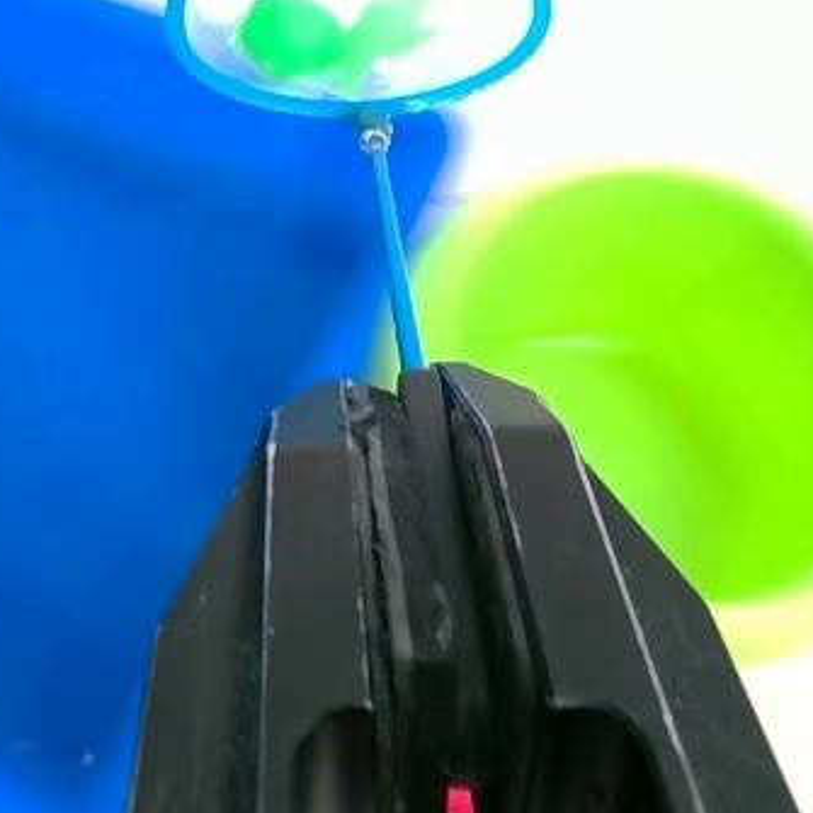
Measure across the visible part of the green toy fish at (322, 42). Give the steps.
Physical size ≈ 4.0 cm
Edge pixels: (239, 45), (425, 39)
Size in pixels = √((425 − 239)² + (45 − 39)²) = 186 px
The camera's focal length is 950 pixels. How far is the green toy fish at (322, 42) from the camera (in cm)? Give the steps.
Depth = focal length × physical size ÷ size in pixels = 950 × 4.0 ÷ 186 = 20.4 cm
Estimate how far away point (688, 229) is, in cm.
23.2
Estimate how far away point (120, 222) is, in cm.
29.4
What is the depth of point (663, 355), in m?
0.25
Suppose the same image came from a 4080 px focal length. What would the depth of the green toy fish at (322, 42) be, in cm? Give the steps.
Depth = focal length × physical size ÷ size in pixels = 4080 × 4.0 ÷ 186 = 87.7 cm
